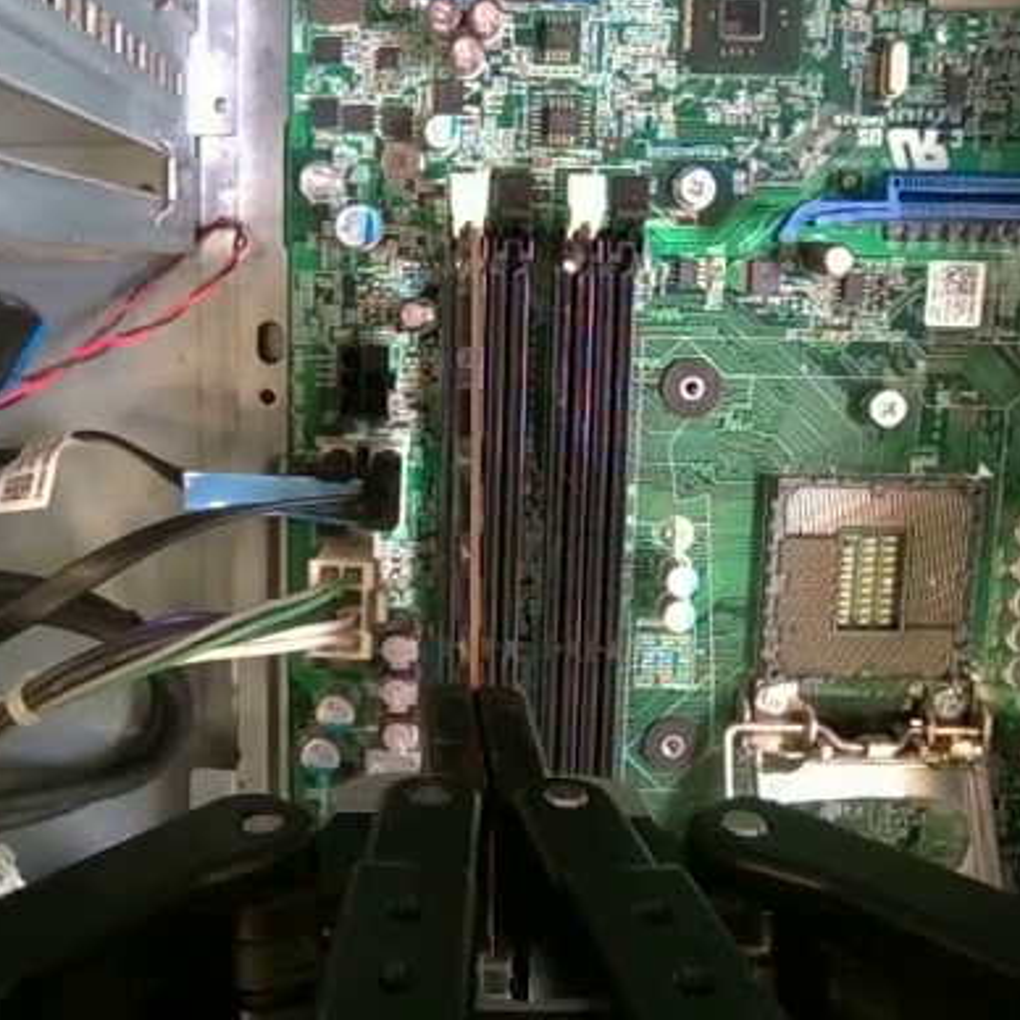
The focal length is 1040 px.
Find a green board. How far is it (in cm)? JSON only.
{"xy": [648, 85], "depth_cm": 19.9}
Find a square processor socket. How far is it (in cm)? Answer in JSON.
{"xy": [868, 558], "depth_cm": 21.0}
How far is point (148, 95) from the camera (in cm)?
17.3
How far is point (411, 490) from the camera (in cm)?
20.6
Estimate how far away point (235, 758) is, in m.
0.227
